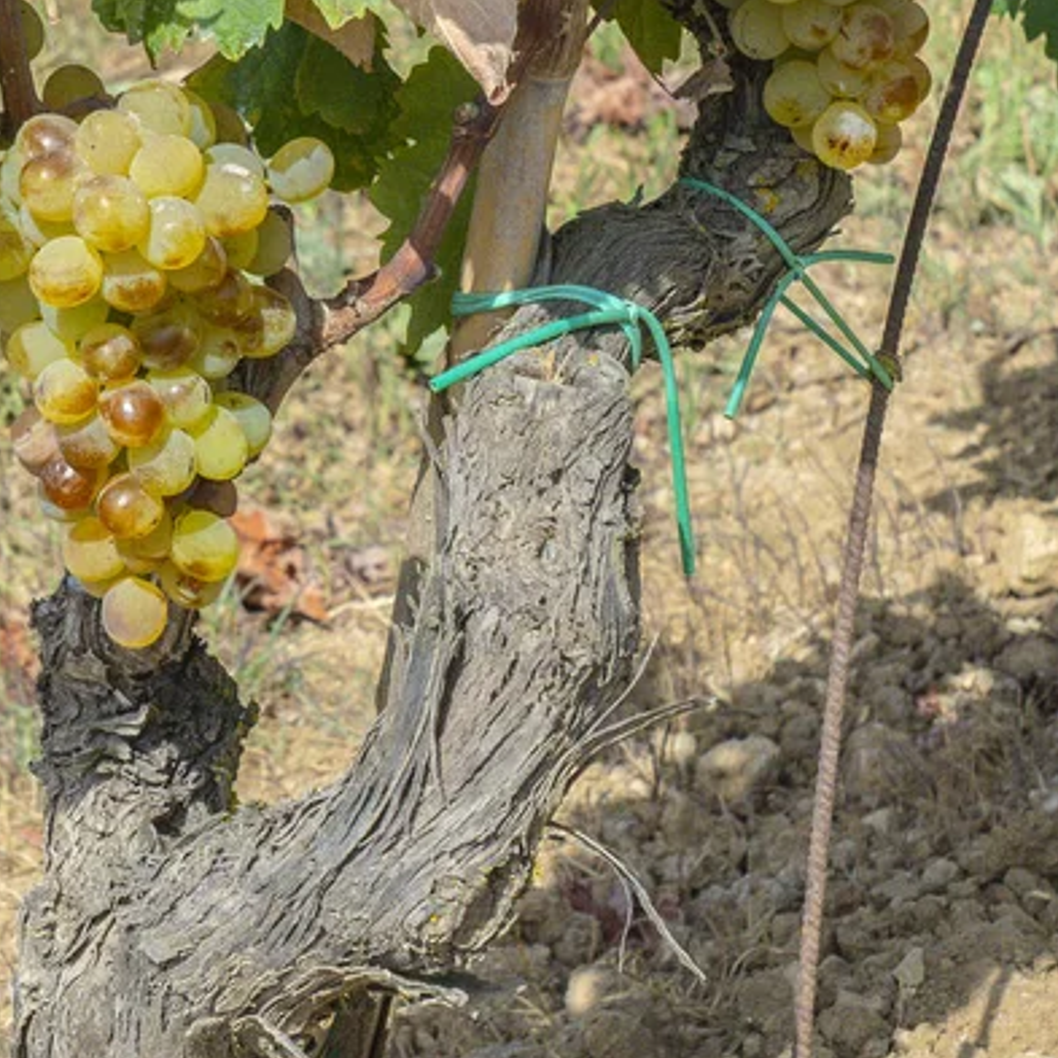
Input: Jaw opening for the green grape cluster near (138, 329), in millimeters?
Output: 77 millimeters.
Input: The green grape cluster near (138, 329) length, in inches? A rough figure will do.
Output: 6 inches.
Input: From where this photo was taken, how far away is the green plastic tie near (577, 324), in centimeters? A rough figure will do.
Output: 89 centimeters.
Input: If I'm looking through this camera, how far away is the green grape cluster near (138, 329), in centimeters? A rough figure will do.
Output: 82 centimeters.
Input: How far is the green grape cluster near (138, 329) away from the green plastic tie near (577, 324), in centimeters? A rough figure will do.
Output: 14 centimeters.
